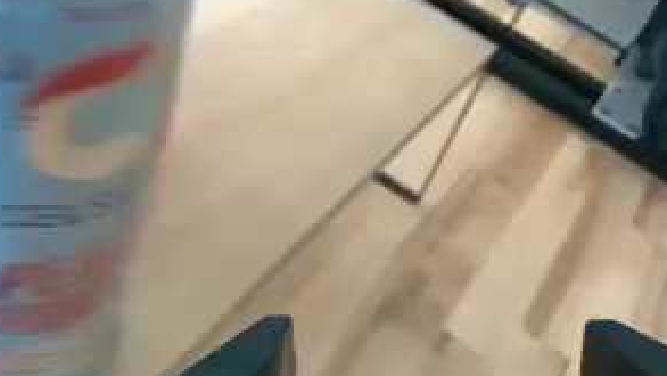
<question>Is the point at column 340, row 201 at a shallower depth than the point at column 180, row 26? Reply YES or NO.</question>
<answer>NO</answer>
<question>Is the point at column 611, row 80 in excess of 33 cm from the lens? Reply YES or NO.</question>
<answer>YES</answer>
<question>Range to the point at column 151, row 267? In centimetres, please. Just the number.</question>
<answer>28.1</answer>
<question>What's the 3D distance the point at column 151, row 267 to the point at column 611, row 80? In centimetres, please. Just the number.</question>
<answer>63.5</answer>
<question>Straight-line distance, the point at column 69, row 238 to the point at column 643, row 356? In centimetres, please. Just the number.</question>
<answer>12.8</answer>
